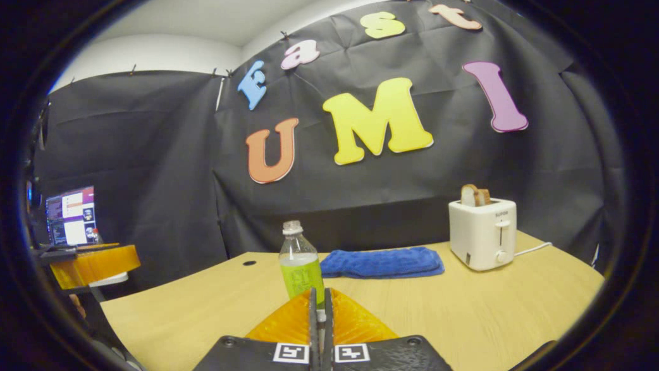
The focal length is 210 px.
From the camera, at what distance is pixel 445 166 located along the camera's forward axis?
1.820 ft

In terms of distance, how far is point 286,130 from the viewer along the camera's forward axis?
34.61 inches

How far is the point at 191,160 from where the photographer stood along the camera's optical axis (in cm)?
99.5

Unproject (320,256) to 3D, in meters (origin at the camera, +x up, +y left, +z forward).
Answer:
(-0.293, 0.032, 0.699)

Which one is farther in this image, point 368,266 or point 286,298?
point 368,266

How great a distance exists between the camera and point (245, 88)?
3.570 ft

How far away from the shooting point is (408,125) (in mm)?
617

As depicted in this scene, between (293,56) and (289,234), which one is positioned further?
(293,56)

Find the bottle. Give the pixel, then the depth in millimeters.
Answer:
(298, 264), 266 millimeters

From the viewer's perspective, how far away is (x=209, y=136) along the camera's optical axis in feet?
3.642

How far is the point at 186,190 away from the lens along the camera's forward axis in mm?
933

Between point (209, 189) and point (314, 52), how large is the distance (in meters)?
1.039

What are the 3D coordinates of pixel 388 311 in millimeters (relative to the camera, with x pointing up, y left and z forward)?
(-257, -111, 291)

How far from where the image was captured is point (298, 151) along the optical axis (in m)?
0.834

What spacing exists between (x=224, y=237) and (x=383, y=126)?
1.041 metres

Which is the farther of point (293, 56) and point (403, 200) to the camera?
point (293, 56)

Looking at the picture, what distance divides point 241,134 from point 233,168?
0.227 metres

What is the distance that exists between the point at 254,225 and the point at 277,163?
0.369 meters
